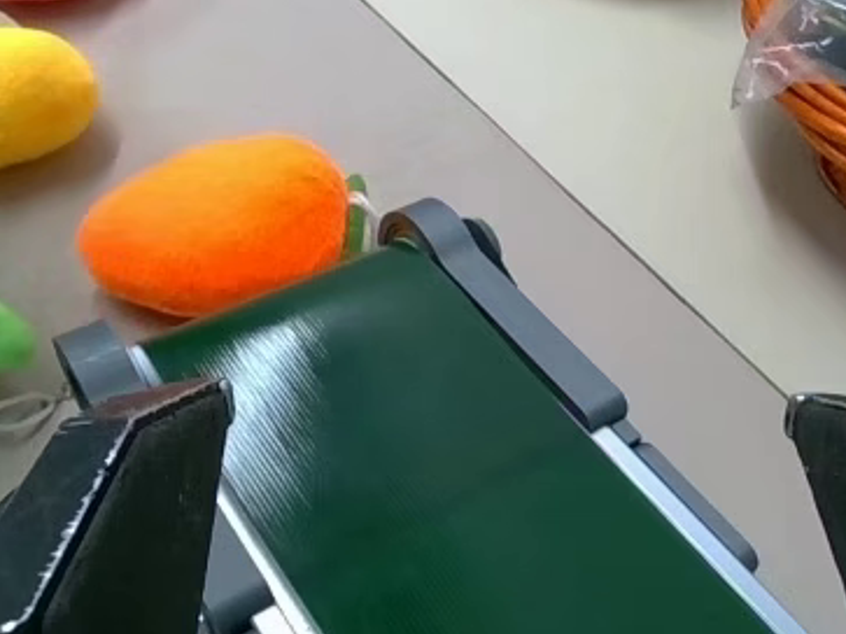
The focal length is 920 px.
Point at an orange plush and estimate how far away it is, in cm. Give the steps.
Location: (231, 222)
Endpoints: (91, 274), (341, 177)
Size in pixels = √((341 − 91)² + (274 − 177)²) = 268 px
True size ≈ 8.7 cm
Distance = focal length × true size ÷ size in pixels = 920 × 8.7 ÷ 268 = 29.9 cm
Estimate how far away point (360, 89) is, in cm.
41.3
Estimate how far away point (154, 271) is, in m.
0.29
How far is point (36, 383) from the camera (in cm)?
28.7
